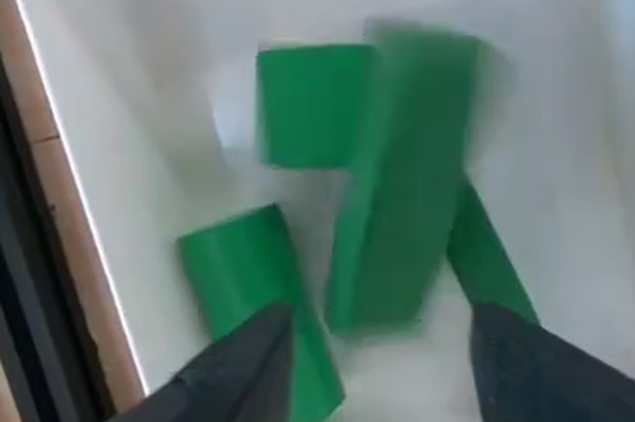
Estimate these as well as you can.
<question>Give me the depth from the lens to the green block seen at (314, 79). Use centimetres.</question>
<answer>15.0</answer>
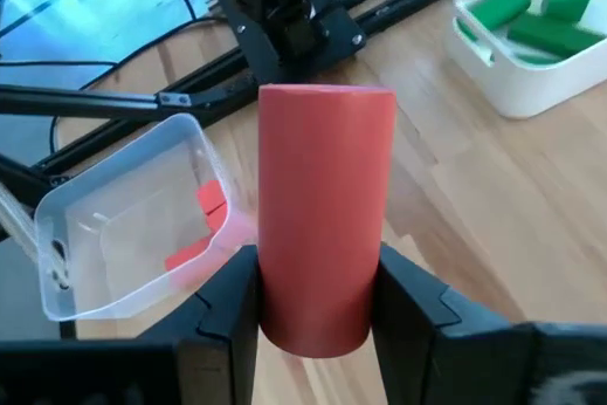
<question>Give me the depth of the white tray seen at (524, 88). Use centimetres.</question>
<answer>30.2</answer>
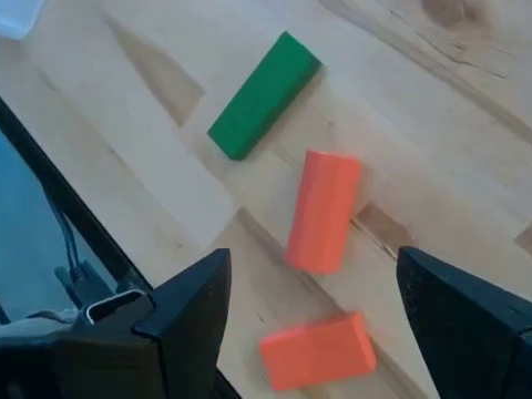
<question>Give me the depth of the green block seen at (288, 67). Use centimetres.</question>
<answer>19.9</answer>
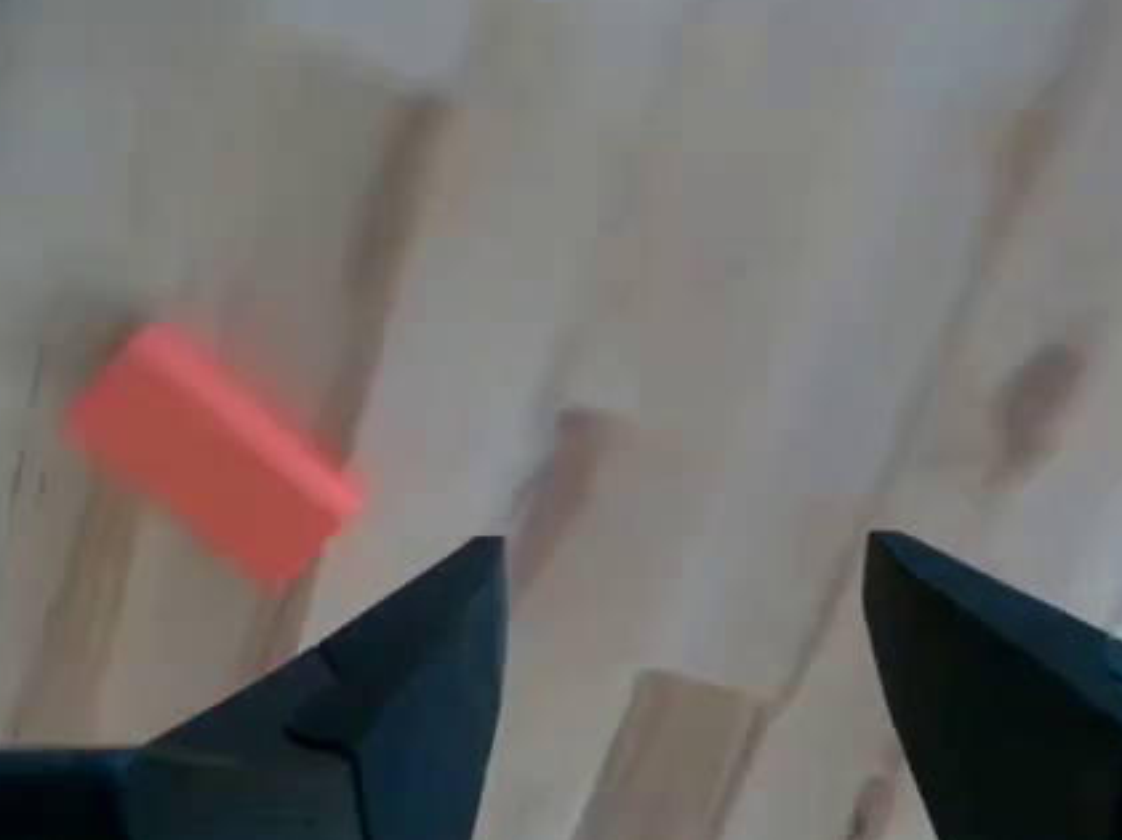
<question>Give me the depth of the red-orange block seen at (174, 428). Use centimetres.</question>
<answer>18.8</answer>
